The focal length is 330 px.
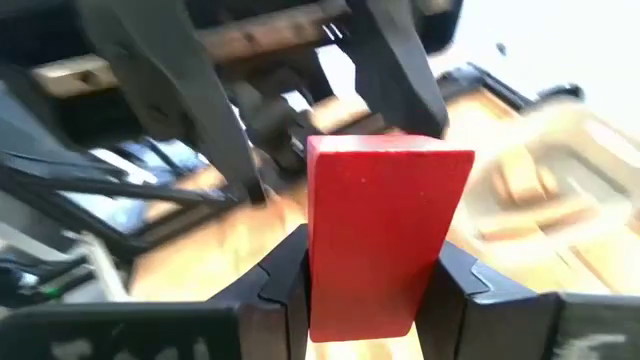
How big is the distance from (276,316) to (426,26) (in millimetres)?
135

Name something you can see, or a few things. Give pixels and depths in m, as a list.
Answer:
- block [385,201]: 0.068 m

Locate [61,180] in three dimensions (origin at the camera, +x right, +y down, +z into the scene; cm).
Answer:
(-40.1, -0.1, 48.5)

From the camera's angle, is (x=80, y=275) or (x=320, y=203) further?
(x=80, y=275)

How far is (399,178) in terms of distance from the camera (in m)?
0.07

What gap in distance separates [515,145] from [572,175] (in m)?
0.08

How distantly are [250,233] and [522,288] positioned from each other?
52.3cm

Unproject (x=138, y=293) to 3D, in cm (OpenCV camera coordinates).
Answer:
(-33.0, 19.7, 56.4)

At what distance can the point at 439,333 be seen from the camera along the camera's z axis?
74 mm

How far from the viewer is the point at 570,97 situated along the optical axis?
0.41 metres

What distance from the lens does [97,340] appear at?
0.120ft

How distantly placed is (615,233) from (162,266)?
0.66m

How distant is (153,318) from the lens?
0.116 feet

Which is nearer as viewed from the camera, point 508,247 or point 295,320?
point 295,320

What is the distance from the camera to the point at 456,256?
0.258ft

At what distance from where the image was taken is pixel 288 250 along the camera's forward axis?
0.274 ft

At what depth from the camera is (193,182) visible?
727mm

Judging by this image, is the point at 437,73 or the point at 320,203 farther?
the point at 437,73
